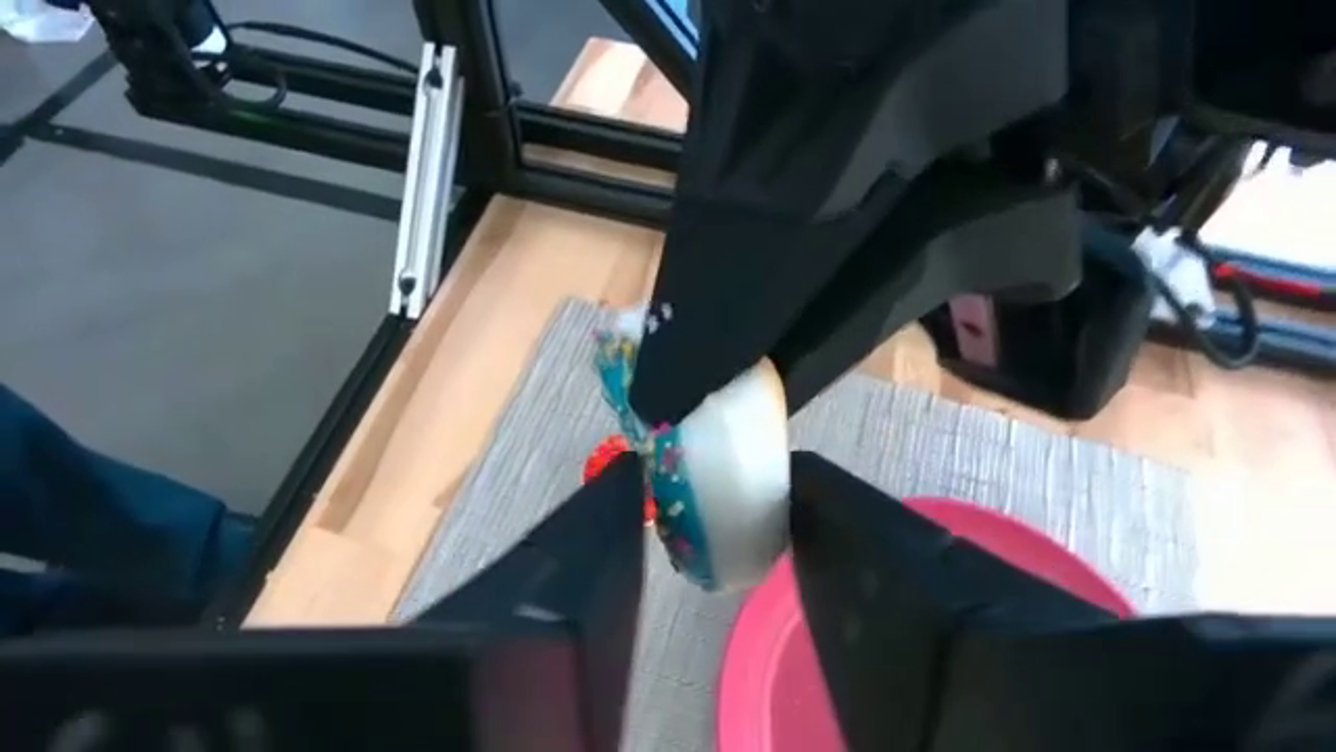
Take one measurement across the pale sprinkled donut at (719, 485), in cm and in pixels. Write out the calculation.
Real size ≈ 2.2 cm
Opposite edges: (644, 467), (786, 416)
Size in the image = sqrt((786 - 644)^2 + (467 - 416)^2) = 151 px
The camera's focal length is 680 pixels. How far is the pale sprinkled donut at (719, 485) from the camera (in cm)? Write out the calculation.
Depth = focal length * real size / size in the image = 680 * 2.2 / 151 = 9.9 cm
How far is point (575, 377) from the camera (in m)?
0.386
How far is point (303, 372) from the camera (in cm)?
38.9
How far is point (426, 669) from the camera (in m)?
0.033
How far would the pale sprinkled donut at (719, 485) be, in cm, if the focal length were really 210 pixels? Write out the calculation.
Depth = focal length * real size / size in the image = 210 * 2.2 / 151 = 3.1 cm
